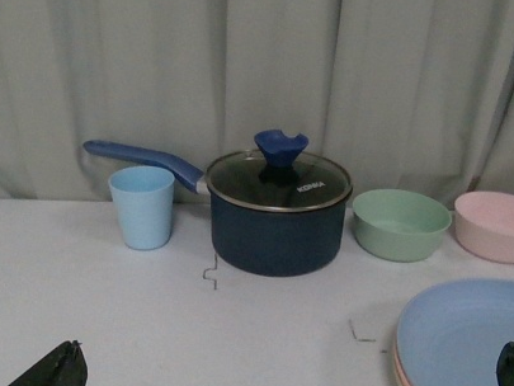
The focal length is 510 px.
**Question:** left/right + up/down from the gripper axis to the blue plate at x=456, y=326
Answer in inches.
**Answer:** 8.0 in right; 9.6 in down.

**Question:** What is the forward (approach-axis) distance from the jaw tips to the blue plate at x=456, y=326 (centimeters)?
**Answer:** 29.8 cm.

